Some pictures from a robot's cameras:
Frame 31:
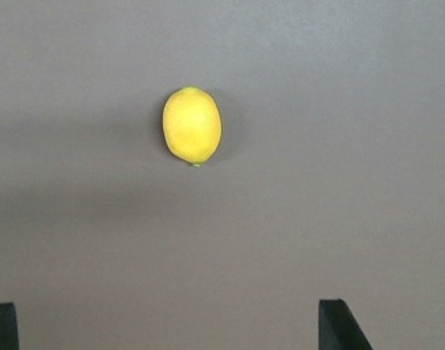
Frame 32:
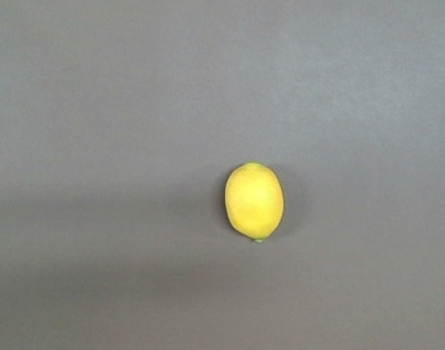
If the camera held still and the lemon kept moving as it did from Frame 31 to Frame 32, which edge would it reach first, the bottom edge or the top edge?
the bottom edge
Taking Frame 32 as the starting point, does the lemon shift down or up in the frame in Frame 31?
up
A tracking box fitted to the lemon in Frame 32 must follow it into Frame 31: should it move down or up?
up
